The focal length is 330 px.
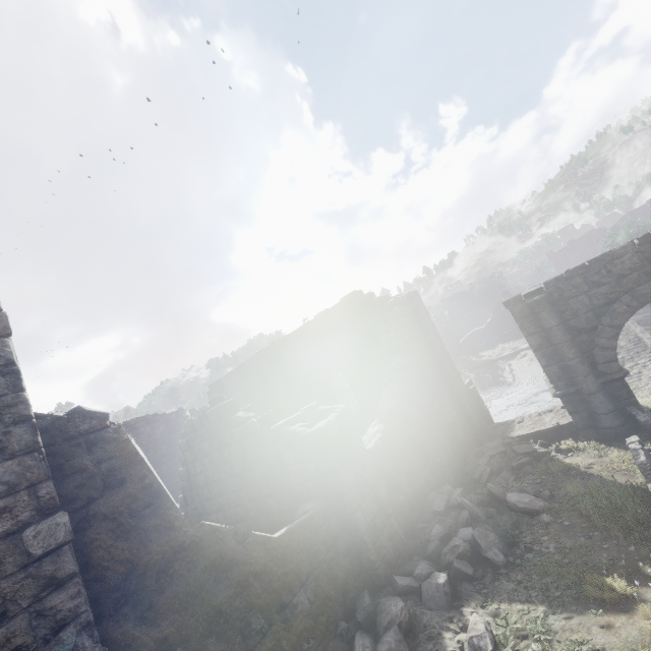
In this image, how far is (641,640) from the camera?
4.20 metres

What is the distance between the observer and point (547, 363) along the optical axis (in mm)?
11867

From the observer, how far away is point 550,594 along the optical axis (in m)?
5.40

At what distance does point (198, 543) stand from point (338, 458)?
10.3 feet

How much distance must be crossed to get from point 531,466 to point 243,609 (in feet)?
33.0

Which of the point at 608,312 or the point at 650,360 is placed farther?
the point at 650,360

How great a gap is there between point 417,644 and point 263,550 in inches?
110

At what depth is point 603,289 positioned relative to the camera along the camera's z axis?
10.9 m

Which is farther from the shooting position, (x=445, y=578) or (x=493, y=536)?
(x=493, y=536)

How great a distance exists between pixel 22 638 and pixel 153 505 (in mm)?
1607

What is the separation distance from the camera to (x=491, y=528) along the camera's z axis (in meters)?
7.59

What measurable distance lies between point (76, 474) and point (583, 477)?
37.5 feet

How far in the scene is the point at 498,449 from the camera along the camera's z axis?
464 inches

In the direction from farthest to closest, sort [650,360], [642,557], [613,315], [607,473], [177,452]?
[177,452], [650,360], [613,315], [607,473], [642,557]

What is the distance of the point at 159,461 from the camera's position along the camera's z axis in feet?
75.0

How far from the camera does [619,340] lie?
827 inches

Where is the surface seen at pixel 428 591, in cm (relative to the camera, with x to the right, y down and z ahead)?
(183, 473, 579)

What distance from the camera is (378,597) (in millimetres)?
6098

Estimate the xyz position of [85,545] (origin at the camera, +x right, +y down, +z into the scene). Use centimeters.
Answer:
(-285, 262, 388)

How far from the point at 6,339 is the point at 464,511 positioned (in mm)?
9386

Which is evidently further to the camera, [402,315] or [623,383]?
[402,315]

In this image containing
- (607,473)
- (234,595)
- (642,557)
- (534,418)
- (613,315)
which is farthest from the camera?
(534,418)

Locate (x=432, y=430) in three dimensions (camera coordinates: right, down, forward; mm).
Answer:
(3879, 3805, 11766)
